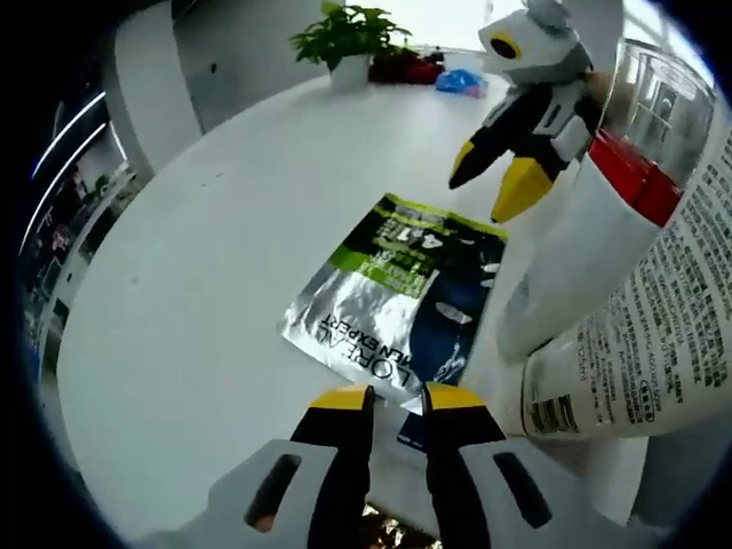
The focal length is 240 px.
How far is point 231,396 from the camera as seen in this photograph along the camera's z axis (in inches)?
4.96

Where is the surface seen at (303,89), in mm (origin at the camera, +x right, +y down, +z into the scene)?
(-368, -828, 751)

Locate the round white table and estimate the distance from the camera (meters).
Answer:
(206, 286), 0.179 meters

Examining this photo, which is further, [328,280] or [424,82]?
[424,82]

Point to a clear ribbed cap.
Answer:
(663,105)

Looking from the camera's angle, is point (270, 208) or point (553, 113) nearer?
point (553, 113)

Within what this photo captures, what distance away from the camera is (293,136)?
360mm

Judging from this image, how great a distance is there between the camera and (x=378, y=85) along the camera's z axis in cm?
61.5

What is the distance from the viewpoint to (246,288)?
0.175 m

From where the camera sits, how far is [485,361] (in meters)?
0.134

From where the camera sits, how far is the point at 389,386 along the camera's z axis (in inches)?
5.11

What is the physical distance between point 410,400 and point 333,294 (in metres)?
0.086

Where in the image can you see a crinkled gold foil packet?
(383, 532)

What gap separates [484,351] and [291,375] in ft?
0.398

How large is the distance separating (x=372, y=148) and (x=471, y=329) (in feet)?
0.881

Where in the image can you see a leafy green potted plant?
(343,40)

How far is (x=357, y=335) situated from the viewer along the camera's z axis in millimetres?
147

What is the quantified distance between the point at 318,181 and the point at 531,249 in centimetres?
23.2

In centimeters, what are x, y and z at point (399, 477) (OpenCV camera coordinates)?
(0.6, 10.6, 9.9)

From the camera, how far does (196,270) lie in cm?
19.2

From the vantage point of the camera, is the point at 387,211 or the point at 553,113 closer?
the point at 553,113
